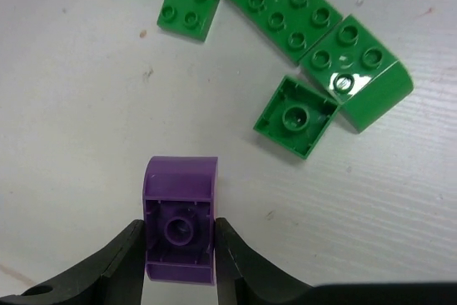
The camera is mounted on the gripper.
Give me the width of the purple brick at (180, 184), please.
3.0 centimetres
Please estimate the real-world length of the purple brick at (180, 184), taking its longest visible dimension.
5.6 centimetres
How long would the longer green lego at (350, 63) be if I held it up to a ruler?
4.7 centimetres
